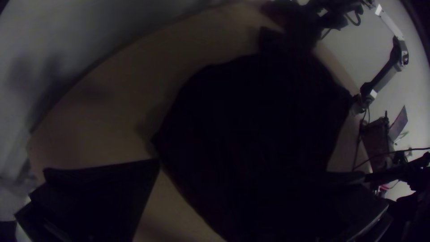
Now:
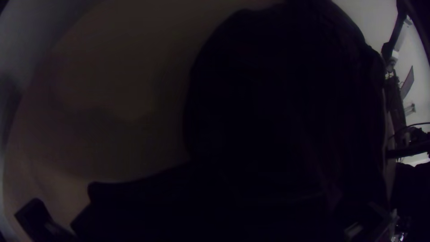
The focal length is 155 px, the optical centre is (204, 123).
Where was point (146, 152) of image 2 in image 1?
[154, 117]
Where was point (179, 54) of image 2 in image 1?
[177, 84]
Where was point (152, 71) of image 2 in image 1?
[164, 89]
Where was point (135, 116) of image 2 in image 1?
[154, 104]
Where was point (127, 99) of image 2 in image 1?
[152, 97]
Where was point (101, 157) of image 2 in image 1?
[135, 116]
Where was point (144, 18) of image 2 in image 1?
[166, 62]
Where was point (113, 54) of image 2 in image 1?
[149, 77]
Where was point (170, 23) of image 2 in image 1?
[177, 68]
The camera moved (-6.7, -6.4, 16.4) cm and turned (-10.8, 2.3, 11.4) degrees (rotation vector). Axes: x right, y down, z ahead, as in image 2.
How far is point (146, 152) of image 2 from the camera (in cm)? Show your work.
Same point in image 1: (154, 117)
Lens distortion: small
With the camera's turn undone = (154, 117) rotated by (10.8, -2.3, -11.4) degrees = (143, 98)
Disparity in y = 98 - 152 = -54 px
Pixels from centre = 98 - 123 = -25 px
Depth = (focal length × move down - pixels from centre × move ahead) / disparity = (155 × (-6.4) - (-25) × 16.4) / (-54) = (-992 - (-410)) / (-54) = -582 / (-54) = 10.8 cm
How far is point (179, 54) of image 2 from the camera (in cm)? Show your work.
Same point in image 1: (177, 84)
Lens distortion: too large to triangulate
Estimated depth ≈ 12.5 cm
